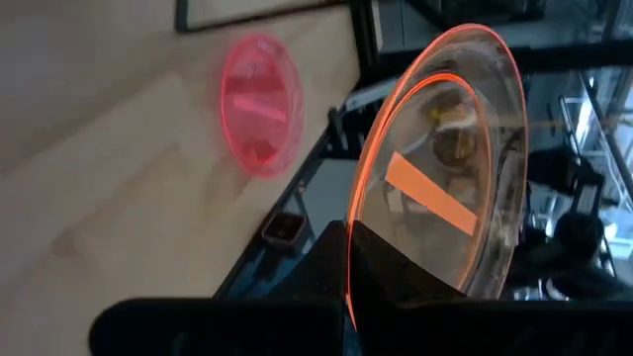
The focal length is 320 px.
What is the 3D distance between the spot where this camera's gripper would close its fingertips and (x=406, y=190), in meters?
0.059

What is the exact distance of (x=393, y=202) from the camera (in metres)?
0.152

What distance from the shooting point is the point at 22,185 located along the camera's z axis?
181 mm

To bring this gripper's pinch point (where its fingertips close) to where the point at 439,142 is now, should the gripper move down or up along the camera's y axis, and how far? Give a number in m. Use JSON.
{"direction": "up", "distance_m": 0.039}

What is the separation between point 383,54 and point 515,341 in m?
0.768

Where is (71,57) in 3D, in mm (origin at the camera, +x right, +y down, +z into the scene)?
(-154, -77, 198)

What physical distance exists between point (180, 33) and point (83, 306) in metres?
0.220

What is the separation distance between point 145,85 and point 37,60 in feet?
0.225

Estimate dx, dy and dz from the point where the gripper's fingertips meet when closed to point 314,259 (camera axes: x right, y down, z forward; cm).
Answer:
(-1.1, -0.1, -3.5)

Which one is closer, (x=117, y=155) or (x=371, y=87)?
(x=117, y=155)

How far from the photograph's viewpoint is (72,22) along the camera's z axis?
19.6 cm

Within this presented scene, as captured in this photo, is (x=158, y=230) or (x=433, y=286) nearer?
(x=433, y=286)

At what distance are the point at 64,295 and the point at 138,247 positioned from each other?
0.055 meters

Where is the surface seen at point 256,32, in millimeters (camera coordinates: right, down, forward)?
(-70, -168, 358)

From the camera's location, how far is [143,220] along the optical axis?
0.253 meters

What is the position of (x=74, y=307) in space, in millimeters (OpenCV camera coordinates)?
(-163, 84, 211)

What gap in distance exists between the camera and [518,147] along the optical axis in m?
0.200

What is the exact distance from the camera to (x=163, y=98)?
259 mm

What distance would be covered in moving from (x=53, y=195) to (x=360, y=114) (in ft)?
2.077

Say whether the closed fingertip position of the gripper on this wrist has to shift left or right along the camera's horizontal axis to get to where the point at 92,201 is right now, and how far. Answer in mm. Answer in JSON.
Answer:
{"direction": "left", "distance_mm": 164}

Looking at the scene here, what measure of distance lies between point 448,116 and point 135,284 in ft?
0.837

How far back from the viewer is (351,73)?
64.3 cm

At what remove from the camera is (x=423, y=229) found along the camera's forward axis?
169mm

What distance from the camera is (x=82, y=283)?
21.4 centimetres

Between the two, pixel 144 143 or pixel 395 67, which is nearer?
pixel 144 143

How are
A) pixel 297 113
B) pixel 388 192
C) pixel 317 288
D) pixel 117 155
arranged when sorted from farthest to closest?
pixel 297 113 > pixel 117 155 > pixel 388 192 > pixel 317 288

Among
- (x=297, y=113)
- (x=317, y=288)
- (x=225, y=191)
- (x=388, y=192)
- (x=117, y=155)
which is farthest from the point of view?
(x=297, y=113)
